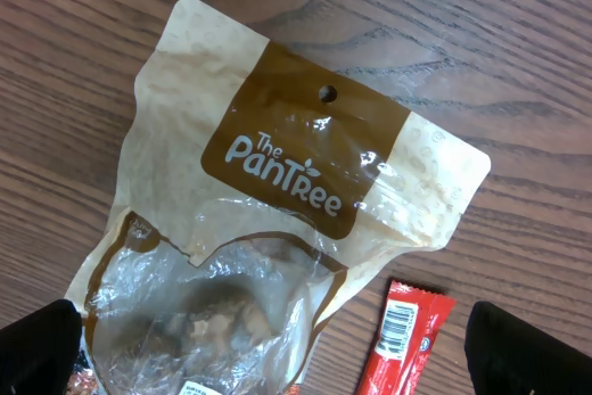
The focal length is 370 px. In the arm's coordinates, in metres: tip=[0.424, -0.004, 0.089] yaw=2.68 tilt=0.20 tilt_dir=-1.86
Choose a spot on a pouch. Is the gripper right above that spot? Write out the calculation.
Pouch: pixel (290, 179)
Spot straight below the gripper: (271, 229)
Error right in the picture ≈ 0.007 m
Error up in the picture ≈ 0.022 m
Picture right, in the arm's axes = (cos(yaw), sin(yaw)) = (cos(2.68), sin(2.68)) = (-0.895, 0.445)
Picture up, in the arm's axes = (-sin(yaw), cos(yaw)) = (-0.445, -0.895)
Move = error right · picture right + error up · picture up = 0.007 · (-0.895, 0.445) + 0.022 · (-0.445, -0.895) = (-0.016, -0.017) m
New position = tip + move = (0.424, -0.004) + (-0.016, -0.017) = (0.408, -0.021) m
Distance to move = √((-0.016)² + (-0.017)²) = 0.023 m
Lined up (within 0.02 m)? 0.023 ≥ 0.02, so no
